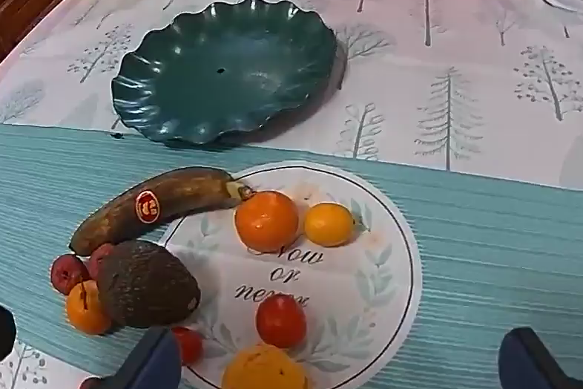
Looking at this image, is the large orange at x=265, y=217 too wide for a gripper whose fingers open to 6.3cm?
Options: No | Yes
No
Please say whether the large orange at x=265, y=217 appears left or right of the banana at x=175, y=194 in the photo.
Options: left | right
right
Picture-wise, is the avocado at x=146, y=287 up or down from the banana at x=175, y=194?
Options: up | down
down
